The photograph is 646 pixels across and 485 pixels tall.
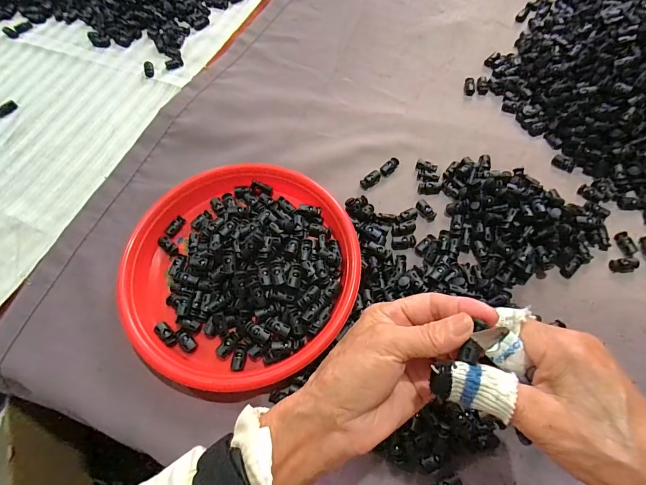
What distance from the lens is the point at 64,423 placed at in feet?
1.880

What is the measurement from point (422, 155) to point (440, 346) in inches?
12.86

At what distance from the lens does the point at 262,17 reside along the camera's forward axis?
61.1 centimetres

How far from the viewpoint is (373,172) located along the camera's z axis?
1.509 feet

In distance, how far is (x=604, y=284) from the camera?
400 millimetres

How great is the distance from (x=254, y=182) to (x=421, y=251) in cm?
22.1

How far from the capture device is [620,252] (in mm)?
410

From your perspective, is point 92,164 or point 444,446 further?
point 92,164

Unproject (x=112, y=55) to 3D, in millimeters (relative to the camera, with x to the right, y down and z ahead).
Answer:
(-343, -304, 579)

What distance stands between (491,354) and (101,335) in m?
0.389

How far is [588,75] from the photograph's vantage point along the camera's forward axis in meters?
0.475

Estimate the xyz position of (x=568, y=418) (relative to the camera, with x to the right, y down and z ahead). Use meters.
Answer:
(0.119, 0.086, 0.173)

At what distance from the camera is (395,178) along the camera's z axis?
46.5 centimetres

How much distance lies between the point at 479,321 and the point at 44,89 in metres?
0.688

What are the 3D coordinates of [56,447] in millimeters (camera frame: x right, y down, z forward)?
(-423, 324, 563)

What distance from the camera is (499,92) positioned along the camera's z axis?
0.526 meters

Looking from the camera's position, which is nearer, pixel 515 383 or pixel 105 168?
pixel 515 383

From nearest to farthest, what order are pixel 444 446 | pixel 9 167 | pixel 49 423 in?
pixel 444 446 → pixel 9 167 → pixel 49 423

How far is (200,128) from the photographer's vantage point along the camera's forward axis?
1.626ft

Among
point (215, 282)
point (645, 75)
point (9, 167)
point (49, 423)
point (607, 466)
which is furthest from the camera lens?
point (49, 423)

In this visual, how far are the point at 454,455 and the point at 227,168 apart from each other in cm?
38.5

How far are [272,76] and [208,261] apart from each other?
12.43 inches

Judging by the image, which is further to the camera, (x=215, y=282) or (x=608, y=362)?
(x=215, y=282)
